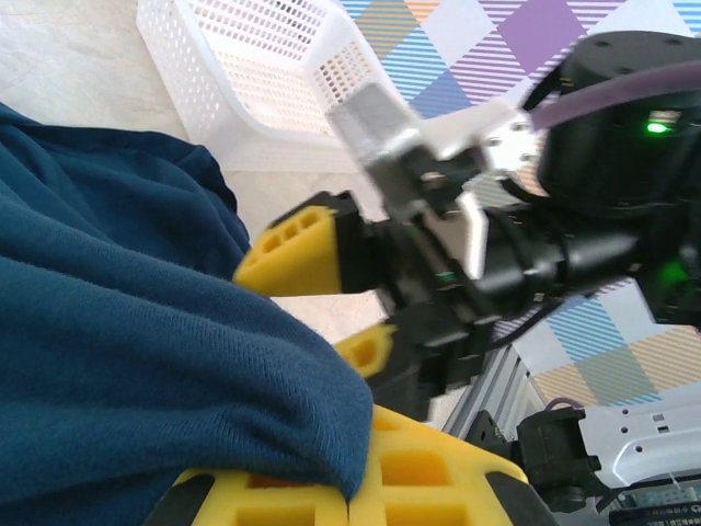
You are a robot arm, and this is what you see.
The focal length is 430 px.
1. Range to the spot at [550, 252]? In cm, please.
20.1
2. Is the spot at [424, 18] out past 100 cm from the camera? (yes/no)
No.
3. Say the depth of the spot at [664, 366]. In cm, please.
65.4
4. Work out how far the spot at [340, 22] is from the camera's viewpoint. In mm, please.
625
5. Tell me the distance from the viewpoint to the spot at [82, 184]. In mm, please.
311
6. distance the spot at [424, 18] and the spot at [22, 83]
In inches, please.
23.0
